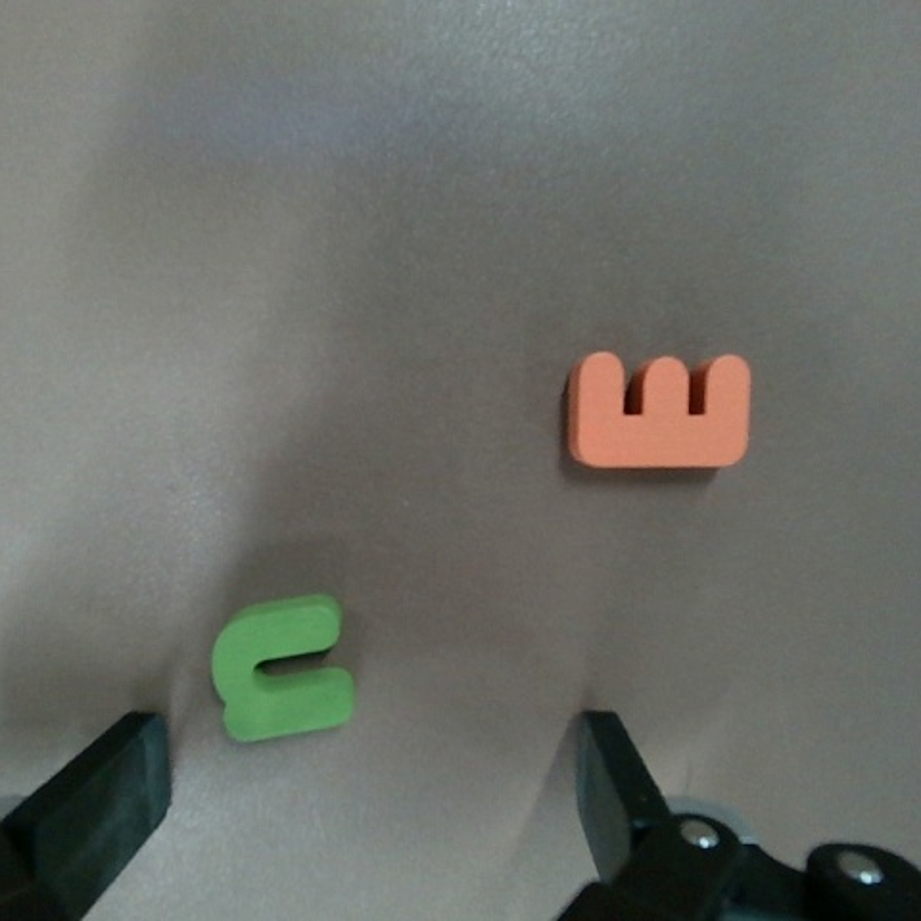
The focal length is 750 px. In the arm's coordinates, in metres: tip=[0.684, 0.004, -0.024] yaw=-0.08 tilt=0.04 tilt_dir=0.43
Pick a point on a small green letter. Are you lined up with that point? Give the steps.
Small green letter: pixel (304, 701)
Where the gripper would land: (371, 749)
Error right in the image ≈ -0.011 m
Error up in the image ≈ 0.022 m
Image right, in the arm's axes = (cos(yaw), sin(yaw)) = (cos(-0.08), sin(-0.08)) = (0.997, -0.080)
Image up, in the arm's axes = (-sin(yaw), cos(yaw)) = (0.080, 0.997)
Move = error right · image right + error up · image up = -0.011 · (0.997, -0.080) + 0.022 · (0.080, 0.997) = (-0.009, 0.023) m
New position = tip + move = (0.684, 0.004) + (-0.009, 0.023) = (0.675, 0.027) m
Length of the move = √((-0.009)² + 0.023²) = 0.025 m
Lined up (within 0.02 m)? 0.025 ≥ 0.02, so no
